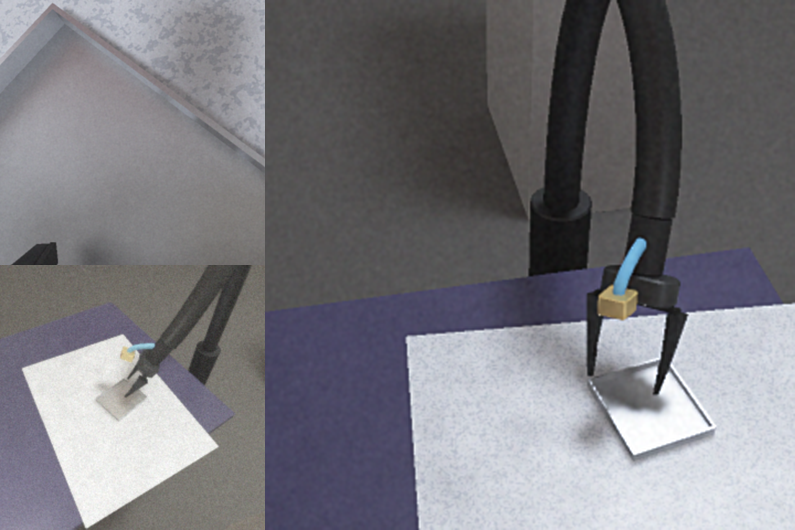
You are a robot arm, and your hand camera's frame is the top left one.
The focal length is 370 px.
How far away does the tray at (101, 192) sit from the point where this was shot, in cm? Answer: About 13.0 centimetres from the camera.
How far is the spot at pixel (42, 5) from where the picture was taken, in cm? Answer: The camera is 16.3 centimetres from the spot at pixel (42, 5).
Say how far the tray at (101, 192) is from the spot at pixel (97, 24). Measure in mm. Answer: They're about 69 millimetres apart.
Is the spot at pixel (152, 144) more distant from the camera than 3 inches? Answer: yes
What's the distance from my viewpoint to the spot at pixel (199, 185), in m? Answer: Maybe 0.121 metres.
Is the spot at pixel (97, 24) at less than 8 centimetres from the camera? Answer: no
